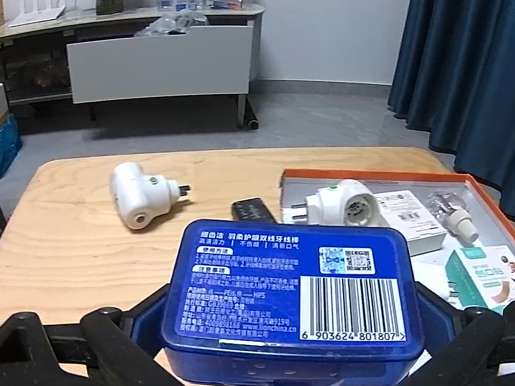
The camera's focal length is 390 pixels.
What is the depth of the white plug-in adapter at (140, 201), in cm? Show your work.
Physical size ≈ 5.4 cm
Edge pixels: (129, 228), (153, 175)
Size in pixels = √((153 - 129)² + (228 - 175)²) = 58 px
Depth = focal length × physical size / size in pixels = 390 × 5.4 / 58 = 36.3 cm
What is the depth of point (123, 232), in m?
0.34
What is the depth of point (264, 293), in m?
0.12
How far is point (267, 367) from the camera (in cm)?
11.0
